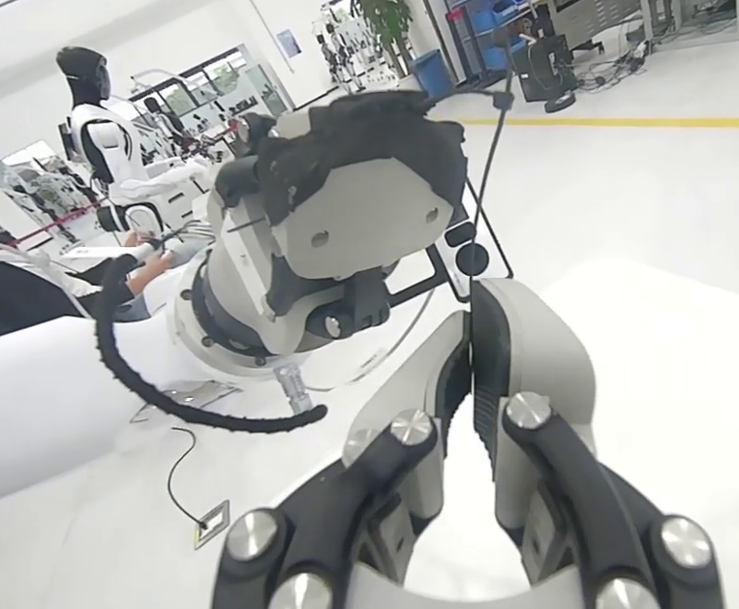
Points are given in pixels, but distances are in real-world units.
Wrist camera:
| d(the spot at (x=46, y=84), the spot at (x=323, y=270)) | 6.45m. |
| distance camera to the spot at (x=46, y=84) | 5.31m. |
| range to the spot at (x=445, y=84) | 4.72m. |
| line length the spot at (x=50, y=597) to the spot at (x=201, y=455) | 0.59m. |
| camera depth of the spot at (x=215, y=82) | 5.64m. |
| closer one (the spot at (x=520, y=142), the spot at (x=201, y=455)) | The spot at (x=201, y=455). |
